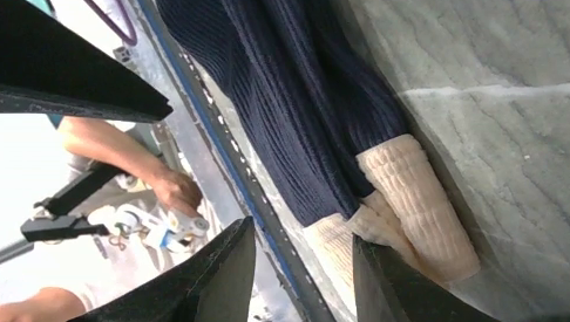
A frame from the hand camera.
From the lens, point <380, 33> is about 4 inches away.
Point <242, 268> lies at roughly 5 inches from the camera.
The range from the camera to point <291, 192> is 6 inches.
